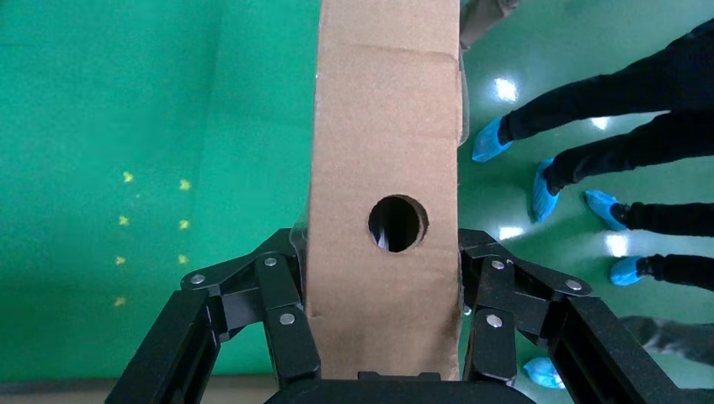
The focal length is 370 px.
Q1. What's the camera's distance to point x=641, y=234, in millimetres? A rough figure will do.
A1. 1680 mm.

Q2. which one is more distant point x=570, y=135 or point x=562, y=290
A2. Point x=570, y=135.

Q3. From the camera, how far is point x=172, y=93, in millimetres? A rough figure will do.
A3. 536 mm.

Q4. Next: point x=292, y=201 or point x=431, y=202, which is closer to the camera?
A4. Point x=431, y=202.

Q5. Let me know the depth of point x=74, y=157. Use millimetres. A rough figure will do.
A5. 473 mm.

